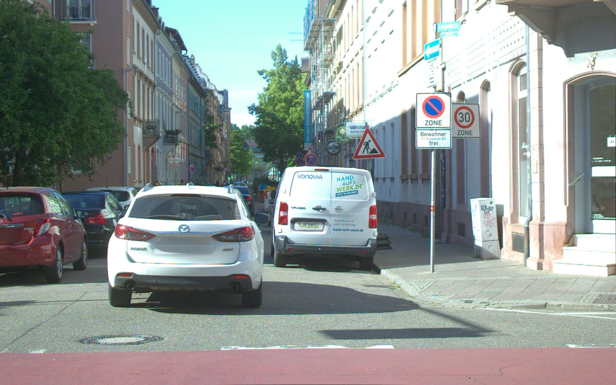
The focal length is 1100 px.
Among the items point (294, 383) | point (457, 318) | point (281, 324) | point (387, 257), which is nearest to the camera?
point (294, 383)

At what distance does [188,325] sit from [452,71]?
16998 millimetres

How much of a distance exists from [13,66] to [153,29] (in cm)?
3627

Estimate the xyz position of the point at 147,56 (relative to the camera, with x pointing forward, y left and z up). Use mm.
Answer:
(62296, 8991, 7408)

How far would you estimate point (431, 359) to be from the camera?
9.01 metres

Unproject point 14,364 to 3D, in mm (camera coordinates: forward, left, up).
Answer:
(8810, 2337, -1404)

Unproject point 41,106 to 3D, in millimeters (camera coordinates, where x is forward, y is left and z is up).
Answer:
(29806, 7170, 2205)

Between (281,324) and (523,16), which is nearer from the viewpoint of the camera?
(281,324)

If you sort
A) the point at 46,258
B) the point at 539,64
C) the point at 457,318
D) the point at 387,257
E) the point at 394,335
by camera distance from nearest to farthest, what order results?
the point at 394,335
the point at 457,318
the point at 46,258
the point at 539,64
the point at 387,257

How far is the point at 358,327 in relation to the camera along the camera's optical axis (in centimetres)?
1129

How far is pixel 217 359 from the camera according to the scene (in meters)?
8.89

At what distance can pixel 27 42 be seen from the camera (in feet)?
103

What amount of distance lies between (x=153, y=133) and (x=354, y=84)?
13.1 m

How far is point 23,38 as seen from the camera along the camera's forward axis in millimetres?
31135

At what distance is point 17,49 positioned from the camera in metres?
30.5

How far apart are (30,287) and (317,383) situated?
9444mm

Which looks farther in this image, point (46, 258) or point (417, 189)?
point (417, 189)

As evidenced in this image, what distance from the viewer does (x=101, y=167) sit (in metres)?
47.4

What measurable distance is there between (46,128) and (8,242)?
13.3 meters

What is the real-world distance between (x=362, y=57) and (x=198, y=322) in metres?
42.4

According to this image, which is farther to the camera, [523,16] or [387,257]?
[387,257]

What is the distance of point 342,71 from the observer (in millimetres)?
70007

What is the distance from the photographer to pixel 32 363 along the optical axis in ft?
28.7
